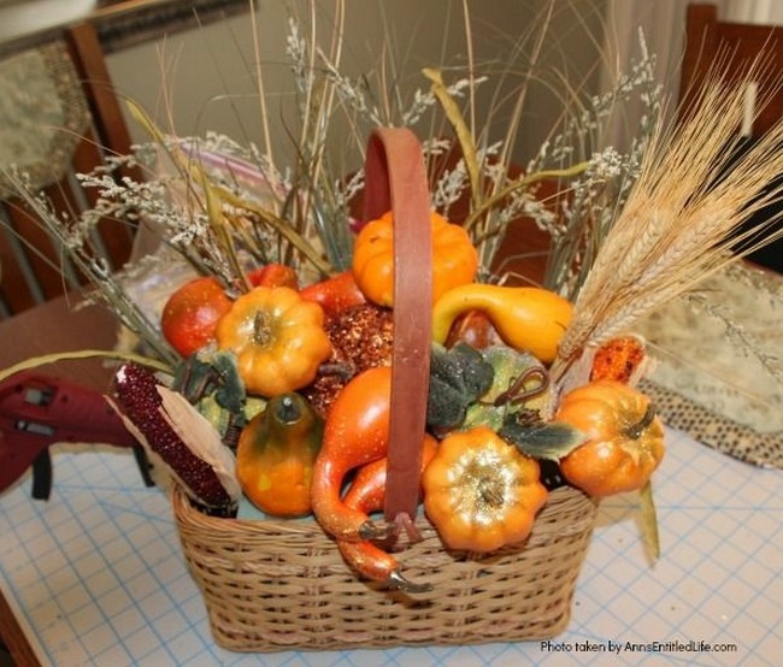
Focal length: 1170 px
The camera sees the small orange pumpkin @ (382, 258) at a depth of 86 cm.
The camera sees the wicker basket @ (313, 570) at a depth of 83 cm.
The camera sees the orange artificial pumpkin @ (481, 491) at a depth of 78 cm.
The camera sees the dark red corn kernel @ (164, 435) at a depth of 83 cm.
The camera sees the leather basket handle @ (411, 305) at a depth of 72 cm.
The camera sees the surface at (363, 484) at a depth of 81 cm.
